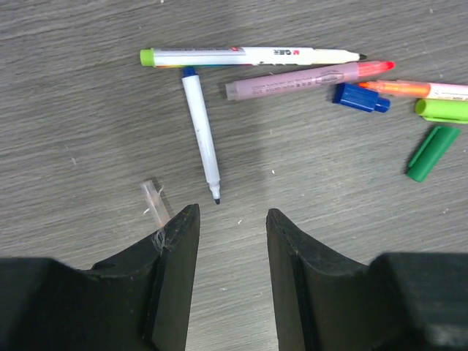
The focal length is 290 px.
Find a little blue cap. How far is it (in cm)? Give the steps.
Position in the image: (349, 95)
Edges: (336, 91), (389, 106)
Apparent span = √((389 − 336)² + (106 − 91)²) = 55 px
Real span ≈ 3.5 cm
Depth = focal length × real span / apparent span = 290 × 3.5 / 55 = 18.5 cm
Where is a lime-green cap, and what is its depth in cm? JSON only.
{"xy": [449, 111], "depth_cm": 18.2}
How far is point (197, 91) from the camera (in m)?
0.17
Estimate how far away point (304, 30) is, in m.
0.17
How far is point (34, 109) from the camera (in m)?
0.17
